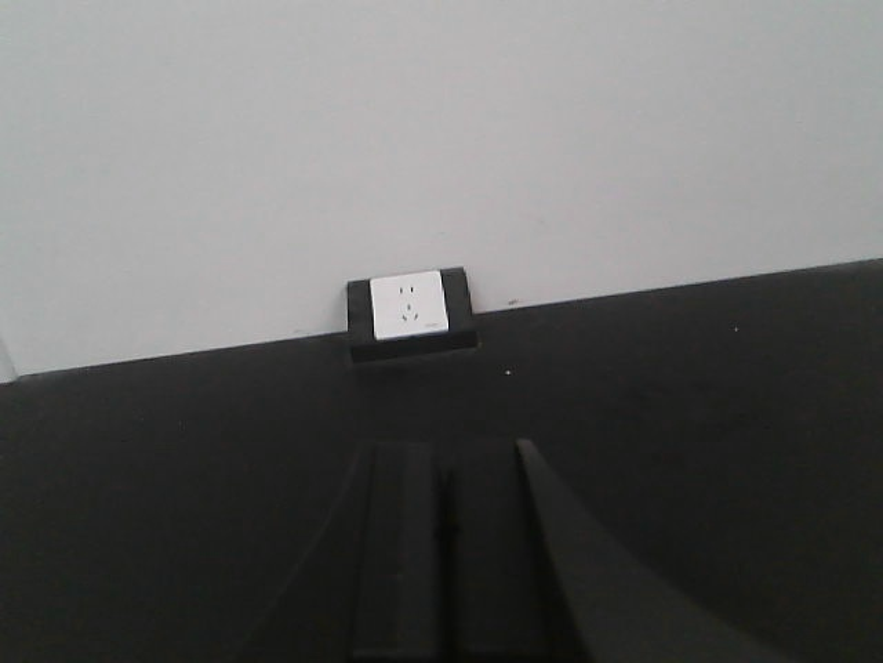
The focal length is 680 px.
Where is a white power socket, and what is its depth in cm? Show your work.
Pixel: (409, 307)
Opposite edges: (372, 310), (445, 300)
Span in pixels = √((445 − 372)² + (310 − 300)²) = 74 px
Physical span ≈ 8.5 cm
Distance = focal length × physical span ÷ span in pixels = 680 × 8.5 ÷ 74 = 78.1 cm
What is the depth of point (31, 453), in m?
0.687
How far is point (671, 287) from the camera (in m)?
0.862
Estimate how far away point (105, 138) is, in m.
0.734
